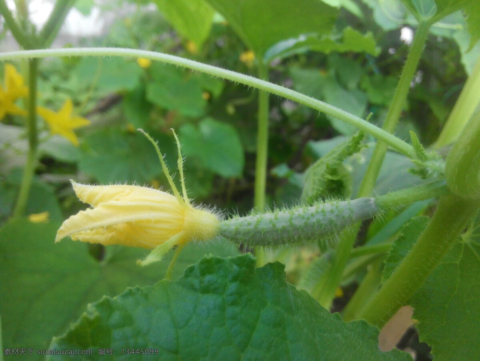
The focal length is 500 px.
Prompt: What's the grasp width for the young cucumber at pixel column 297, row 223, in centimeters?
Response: 0.8 centimeters

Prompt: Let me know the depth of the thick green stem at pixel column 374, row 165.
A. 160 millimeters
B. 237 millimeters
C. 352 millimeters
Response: A

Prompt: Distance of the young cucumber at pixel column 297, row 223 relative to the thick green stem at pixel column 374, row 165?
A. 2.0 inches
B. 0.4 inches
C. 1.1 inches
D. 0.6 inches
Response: A

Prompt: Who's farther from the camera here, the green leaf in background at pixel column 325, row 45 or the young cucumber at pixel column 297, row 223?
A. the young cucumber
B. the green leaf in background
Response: B

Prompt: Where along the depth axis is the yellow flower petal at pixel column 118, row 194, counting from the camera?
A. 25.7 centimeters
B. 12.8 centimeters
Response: B

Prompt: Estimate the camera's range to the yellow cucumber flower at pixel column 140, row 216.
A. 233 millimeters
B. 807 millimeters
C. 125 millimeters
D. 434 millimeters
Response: C

